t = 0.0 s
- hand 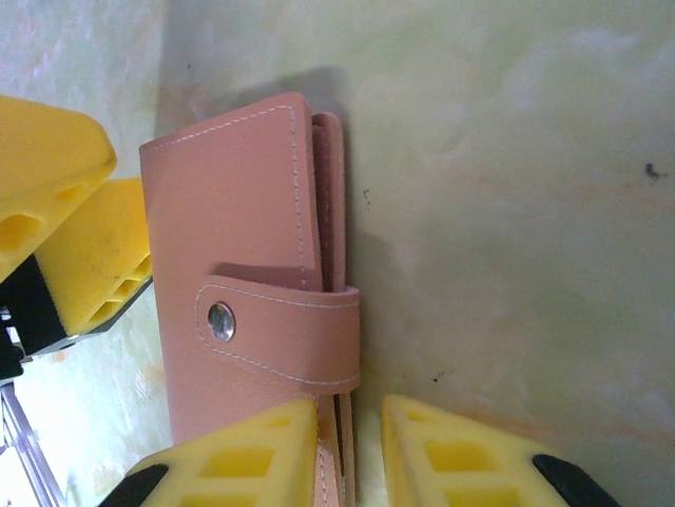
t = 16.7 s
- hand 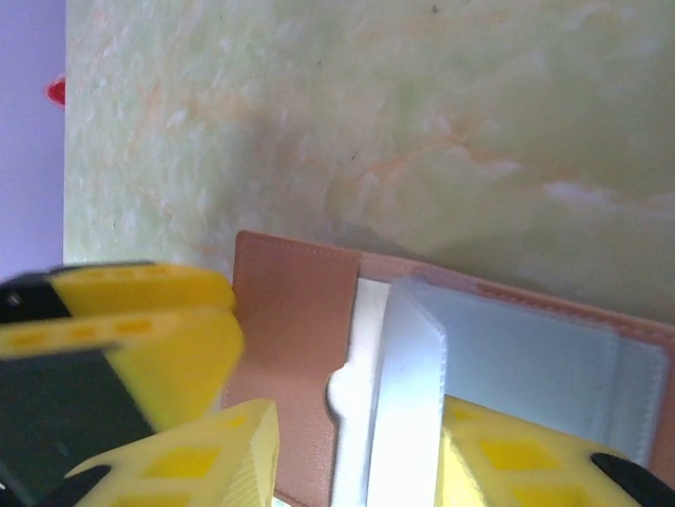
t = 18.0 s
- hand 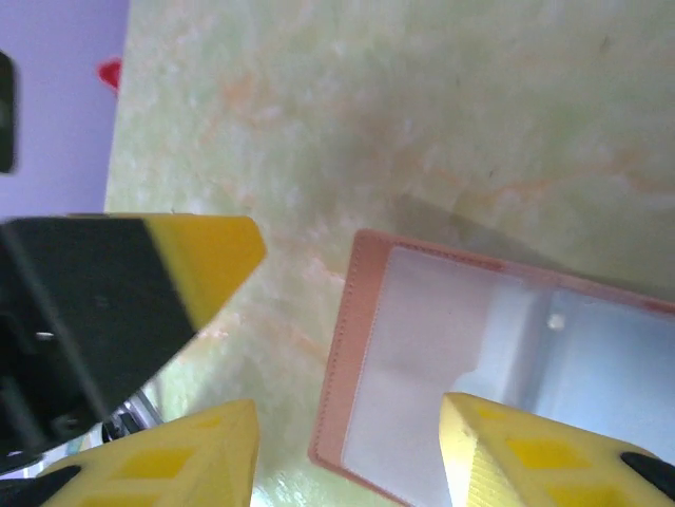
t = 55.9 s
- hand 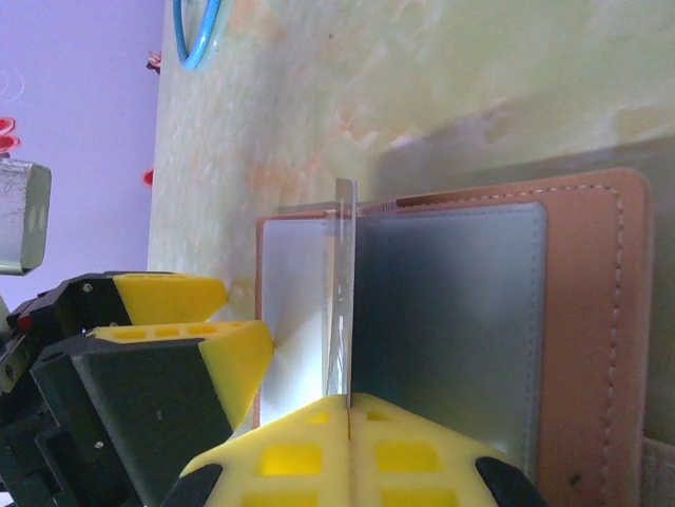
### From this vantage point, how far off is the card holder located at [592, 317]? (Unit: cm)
About 6.8cm.

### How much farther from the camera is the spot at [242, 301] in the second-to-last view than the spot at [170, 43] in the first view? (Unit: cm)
13.0cm.

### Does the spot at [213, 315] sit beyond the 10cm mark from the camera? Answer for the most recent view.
Yes.

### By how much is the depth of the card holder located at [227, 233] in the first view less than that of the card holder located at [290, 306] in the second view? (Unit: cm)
6.0cm.

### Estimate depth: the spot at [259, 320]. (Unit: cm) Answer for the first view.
About 9.3cm.

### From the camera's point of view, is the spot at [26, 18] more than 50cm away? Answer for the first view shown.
No.

